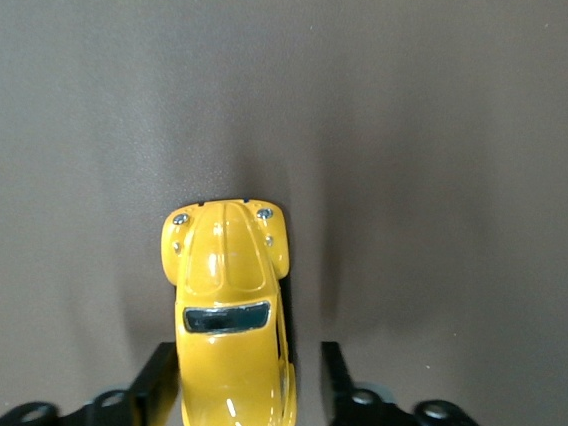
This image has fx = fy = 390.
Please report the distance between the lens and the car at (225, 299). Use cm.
around 12.9 cm
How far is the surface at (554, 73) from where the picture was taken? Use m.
around 0.156 m
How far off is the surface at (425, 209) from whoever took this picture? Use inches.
around 6.3 in
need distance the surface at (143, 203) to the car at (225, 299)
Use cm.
around 5.3 cm
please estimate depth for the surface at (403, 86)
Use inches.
around 6.0 in
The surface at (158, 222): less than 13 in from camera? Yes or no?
yes
